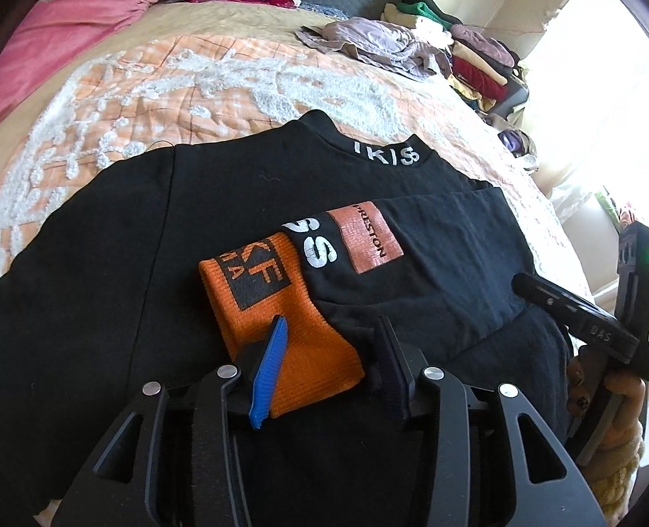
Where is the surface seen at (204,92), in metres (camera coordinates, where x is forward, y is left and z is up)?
(0.209, 0.129, 0.180)

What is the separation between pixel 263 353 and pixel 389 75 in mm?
643

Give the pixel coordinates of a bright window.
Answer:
(599, 78)

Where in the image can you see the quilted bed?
(169,90)

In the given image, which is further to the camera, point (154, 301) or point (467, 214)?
point (467, 214)

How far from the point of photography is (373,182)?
19.5 cm

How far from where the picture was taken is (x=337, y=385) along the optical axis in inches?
4.01

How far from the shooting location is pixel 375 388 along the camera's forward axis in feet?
0.382

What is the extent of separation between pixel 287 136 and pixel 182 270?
0.128m

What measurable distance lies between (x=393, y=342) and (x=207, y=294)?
8.2 centimetres

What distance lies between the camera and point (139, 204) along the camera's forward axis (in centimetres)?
11.2

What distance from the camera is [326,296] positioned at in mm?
134

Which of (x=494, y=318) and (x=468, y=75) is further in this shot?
(x=468, y=75)

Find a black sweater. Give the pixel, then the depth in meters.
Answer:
(118, 262), 0.097 meters

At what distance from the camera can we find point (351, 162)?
0.646 feet

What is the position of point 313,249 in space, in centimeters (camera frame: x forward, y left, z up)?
(13.8, 0.6, 0.7)

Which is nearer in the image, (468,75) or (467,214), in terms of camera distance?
(467,214)

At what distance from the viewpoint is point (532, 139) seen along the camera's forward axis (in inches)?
47.04

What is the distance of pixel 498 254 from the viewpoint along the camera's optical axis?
0.225 m

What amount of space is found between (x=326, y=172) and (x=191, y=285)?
121 mm

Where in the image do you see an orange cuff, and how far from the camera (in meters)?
[312, 358], 0.104 meters
